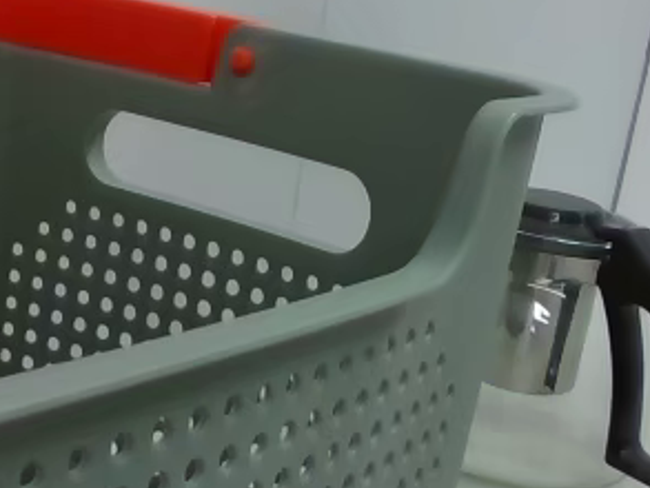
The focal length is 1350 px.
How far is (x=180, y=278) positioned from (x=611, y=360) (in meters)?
0.235

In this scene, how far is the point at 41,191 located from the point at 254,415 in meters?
0.241

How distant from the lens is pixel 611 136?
0.985 meters

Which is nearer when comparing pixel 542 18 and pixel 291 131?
pixel 291 131

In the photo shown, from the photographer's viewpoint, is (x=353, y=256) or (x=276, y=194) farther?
(x=276, y=194)

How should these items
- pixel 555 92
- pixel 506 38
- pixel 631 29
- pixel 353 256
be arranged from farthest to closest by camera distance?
pixel 631 29 > pixel 506 38 > pixel 353 256 > pixel 555 92

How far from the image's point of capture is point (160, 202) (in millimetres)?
454

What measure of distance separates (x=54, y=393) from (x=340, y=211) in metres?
0.544

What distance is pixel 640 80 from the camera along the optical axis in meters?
0.992

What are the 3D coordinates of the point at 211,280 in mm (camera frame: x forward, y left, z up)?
(446, 38, -12)

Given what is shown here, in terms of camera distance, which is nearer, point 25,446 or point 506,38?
point 25,446

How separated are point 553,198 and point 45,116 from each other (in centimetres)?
24.1

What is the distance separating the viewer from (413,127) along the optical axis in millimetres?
397

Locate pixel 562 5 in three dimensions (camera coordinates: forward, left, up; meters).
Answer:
(0.868, -0.148, 0.150)

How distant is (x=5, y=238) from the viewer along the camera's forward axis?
48.0 centimetres

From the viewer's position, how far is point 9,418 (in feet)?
0.613

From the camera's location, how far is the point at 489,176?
303mm

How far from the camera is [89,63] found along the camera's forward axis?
460 mm

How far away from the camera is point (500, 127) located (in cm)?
30.4

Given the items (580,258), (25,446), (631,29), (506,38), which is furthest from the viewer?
(631,29)

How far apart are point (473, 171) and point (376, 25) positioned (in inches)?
16.55

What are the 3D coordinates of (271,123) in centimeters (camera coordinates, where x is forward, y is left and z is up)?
(42.7, 1.7, 3.8)

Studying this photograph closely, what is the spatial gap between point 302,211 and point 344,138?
0.981 feet
